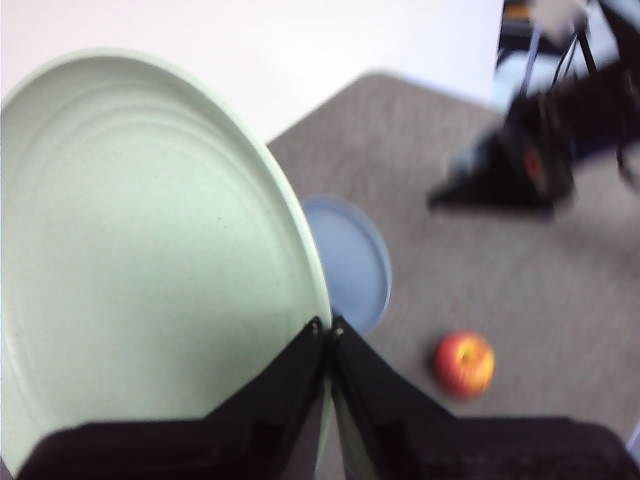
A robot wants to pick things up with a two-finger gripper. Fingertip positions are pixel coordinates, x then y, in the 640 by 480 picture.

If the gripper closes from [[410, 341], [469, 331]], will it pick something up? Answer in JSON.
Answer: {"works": false, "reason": "slips"}

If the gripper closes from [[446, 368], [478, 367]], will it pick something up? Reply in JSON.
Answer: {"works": false, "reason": "too_narrow"}

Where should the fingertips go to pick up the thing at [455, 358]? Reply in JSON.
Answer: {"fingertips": [[427, 357], [498, 379]]}

